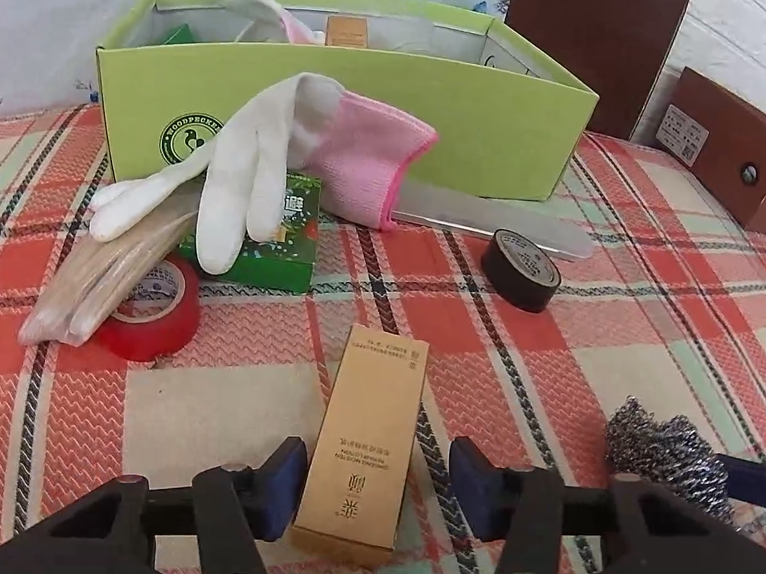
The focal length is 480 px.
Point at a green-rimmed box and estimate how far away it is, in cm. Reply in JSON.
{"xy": [509, 112], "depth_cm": 24.6}
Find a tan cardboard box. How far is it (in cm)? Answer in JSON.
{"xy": [348, 513], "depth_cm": 13.3}
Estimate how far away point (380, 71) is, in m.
0.211
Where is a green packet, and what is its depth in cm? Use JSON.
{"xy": [280, 264], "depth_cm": 20.2}
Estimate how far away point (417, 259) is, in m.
0.245
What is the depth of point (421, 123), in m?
0.222
